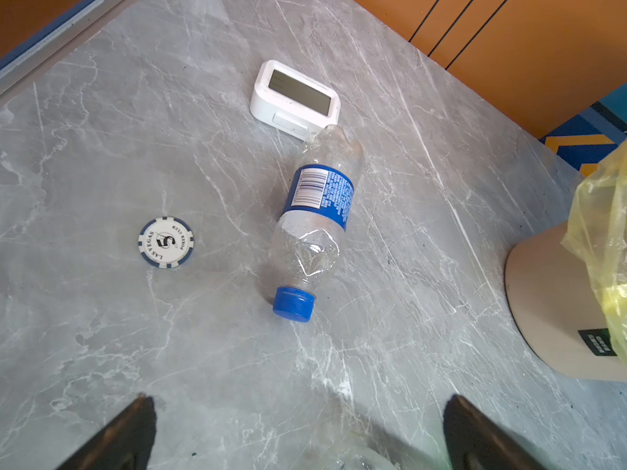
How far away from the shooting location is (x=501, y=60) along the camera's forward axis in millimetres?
468

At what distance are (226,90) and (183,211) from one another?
0.136 m

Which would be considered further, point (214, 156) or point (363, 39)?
point (363, 39)

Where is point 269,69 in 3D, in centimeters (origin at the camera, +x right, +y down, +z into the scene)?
(-4.4, -15.4, 30.2)

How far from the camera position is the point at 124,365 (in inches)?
7.73

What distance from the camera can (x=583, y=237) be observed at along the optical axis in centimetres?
24.2

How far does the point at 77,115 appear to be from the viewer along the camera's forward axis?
243 millimetres

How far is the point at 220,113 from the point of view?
0.297 metres

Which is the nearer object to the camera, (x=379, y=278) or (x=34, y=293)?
(x=34, y=293)

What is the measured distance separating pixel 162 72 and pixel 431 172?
0.320m

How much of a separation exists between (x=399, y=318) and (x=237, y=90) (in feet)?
0.895

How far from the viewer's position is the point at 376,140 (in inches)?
14.59

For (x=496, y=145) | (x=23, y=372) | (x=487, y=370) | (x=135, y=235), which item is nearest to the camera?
(x=23, y=372)

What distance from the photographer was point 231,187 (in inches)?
10.78

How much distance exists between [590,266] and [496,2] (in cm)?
36.6

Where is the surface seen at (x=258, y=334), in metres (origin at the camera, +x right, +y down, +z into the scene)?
(-0.044, 0.075, 0.237)

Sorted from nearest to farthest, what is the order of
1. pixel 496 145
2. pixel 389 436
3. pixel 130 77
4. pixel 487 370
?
pixel 389 436 < pixel 130 77 < pixel 487 370 < pixel 496 145

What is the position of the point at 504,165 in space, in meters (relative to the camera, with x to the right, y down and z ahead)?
(0.281, -0.095, 0.457)

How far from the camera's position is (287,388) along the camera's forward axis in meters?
0.232

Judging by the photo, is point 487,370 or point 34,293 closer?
point 34,293

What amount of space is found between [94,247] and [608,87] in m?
0.661

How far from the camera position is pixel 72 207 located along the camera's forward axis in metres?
0.218

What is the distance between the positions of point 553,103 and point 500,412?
0.443 metres
